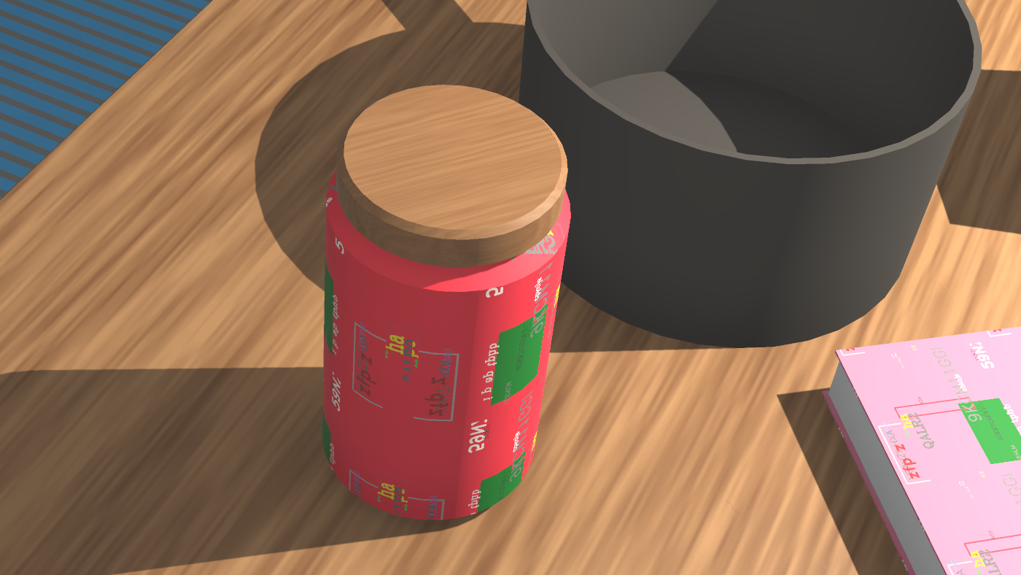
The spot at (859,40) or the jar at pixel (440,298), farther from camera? the spot at (859,40)
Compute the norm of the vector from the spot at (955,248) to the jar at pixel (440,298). 28.6 centimeters
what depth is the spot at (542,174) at 49.5 centimeters
